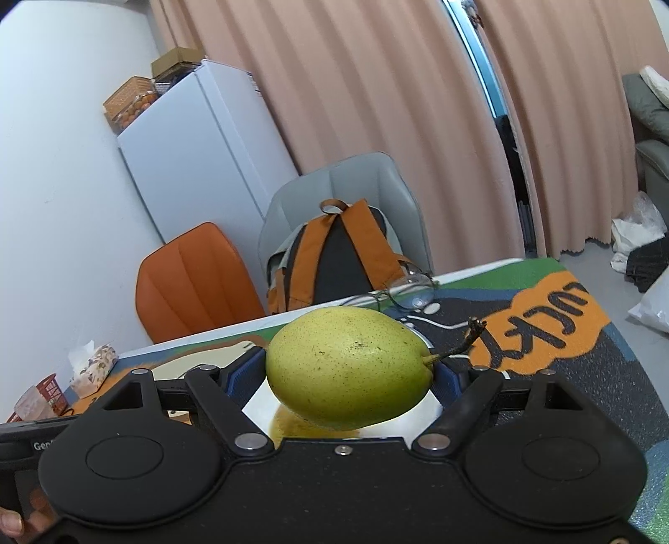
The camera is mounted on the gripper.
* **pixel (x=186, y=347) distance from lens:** 0.528 m.
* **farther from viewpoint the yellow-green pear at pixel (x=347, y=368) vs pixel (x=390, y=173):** Pixel (x=390, y=173).
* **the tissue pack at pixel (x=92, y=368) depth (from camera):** 0.517 m.
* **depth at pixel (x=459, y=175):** 1.309 m.
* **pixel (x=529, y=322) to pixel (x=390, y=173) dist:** 0.532 m.
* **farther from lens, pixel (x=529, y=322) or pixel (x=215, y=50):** Pixel (x=215, y=50).
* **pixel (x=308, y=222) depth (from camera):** 0.786 m.
